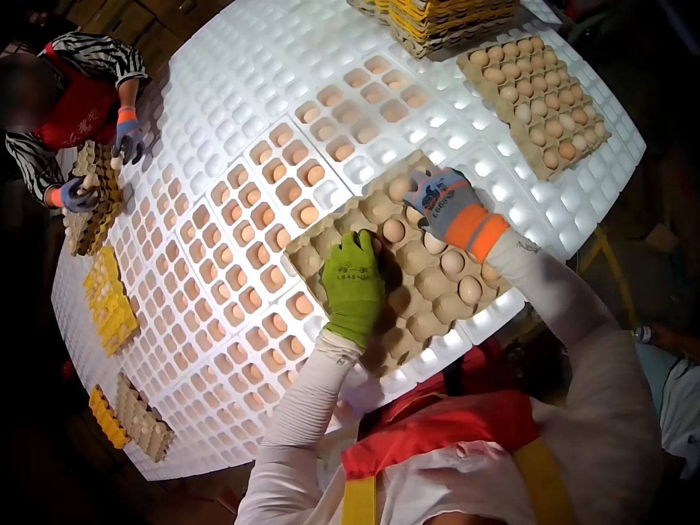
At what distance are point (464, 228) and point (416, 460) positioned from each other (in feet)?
0.88

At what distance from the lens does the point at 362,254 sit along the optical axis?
1.145 feet

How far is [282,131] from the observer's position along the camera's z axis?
0.53 meters

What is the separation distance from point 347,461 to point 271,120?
60.8cm

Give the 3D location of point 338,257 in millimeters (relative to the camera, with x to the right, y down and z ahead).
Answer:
(-15, -7, 360)

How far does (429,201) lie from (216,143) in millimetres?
498

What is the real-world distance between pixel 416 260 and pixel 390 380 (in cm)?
26.5

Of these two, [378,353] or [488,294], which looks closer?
[488,294]

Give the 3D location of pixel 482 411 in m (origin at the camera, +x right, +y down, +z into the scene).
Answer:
(0.152, 0.171, 0.246)

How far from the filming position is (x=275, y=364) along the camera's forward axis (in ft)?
1.80

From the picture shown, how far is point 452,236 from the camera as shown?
12.41 inches

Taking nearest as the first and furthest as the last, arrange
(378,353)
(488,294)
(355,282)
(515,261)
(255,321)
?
1. (515,261)
2. (355,282)
3. (488,294)
4. (378,353)
5. (255,321)

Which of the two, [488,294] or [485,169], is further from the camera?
[485,169]

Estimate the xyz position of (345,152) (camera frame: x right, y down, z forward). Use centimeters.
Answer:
(-0.8, -21.4, 49.1)

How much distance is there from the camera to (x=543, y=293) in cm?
26.4

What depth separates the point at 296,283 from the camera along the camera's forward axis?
0.50 m

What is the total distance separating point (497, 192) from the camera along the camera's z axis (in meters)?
0.48

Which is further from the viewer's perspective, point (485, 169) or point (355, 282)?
point (485, 169)

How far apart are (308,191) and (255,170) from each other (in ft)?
0.43

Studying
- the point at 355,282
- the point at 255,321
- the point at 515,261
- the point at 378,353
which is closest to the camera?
the point at 515,261

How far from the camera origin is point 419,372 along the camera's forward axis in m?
0.47

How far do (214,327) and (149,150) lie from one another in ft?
1.81

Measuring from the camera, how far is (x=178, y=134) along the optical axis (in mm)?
549
